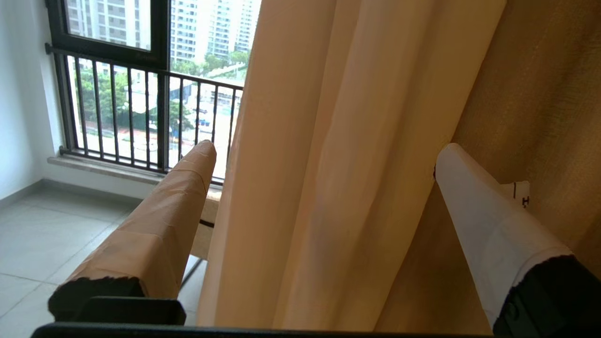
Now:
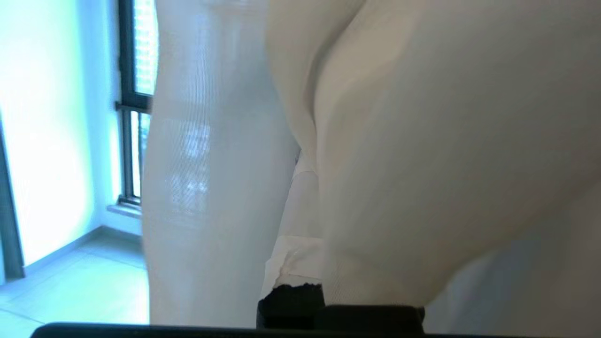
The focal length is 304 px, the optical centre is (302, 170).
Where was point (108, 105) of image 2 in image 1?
[38, 47]
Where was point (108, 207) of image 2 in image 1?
[49, 159]
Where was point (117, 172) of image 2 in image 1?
[56, 122]
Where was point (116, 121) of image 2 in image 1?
[49, 65]
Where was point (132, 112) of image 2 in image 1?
[68, 57]
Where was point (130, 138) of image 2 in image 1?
[68, 85]
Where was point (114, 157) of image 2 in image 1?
[50, 105]
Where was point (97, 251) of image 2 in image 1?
[42, 203]
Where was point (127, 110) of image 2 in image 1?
[62, 53]
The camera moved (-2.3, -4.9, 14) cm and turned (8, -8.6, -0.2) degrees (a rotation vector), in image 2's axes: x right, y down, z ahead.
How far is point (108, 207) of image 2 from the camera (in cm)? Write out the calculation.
Same point in image 1: (49, 159)
Lens distortion: small
Corrected for the turn = (49, 159) rotated by (-8, 8.6, 0.2) degrees = (117, 200)
Shift in x = 117 − 108 = 9 px, too small to triangulate
Depth ≈ 234.6 cm
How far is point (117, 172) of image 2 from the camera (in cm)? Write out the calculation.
Same point in image 1: (56, 122)
Lens distortion: small
Corrected for the turn = (56, 122) rotated by (-8, 8.6, 0.2) degrees = (126, 167)
Shift in x = 126 − 117 = 9 px, too small to triangulate
Depth ≈ 233.5 cm
